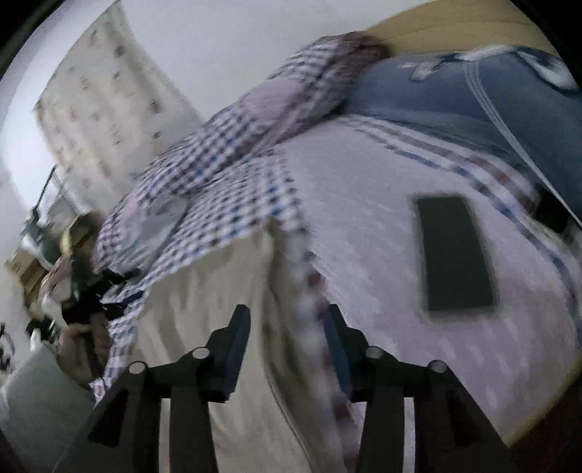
The camera is separated from pixel (381, 180) by 33.8cm.
The camera sees pixel (171, 278) at a depth of 37.7cm.
Pixel (317, 258) is at a depth of 27.8cm.
The camera depth at pixel (279, 327) is 21.0cm.
Measured from the camera, pixel (193, 325) is 26.3cm away.
The nearer to the camera, of pixel (147, 154) and pixel (224, 229), is pixel (224, 229).
